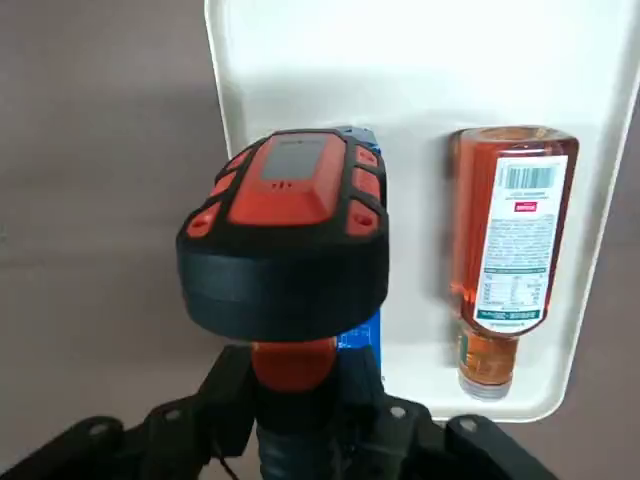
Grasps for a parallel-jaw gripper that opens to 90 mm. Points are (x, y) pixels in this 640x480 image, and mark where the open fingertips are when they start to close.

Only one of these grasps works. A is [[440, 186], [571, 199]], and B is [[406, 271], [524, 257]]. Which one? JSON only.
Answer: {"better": "A", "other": "finger_hits_object"}

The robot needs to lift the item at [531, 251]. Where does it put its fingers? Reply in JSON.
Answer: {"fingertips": [[440, 237], [566, 223]]}

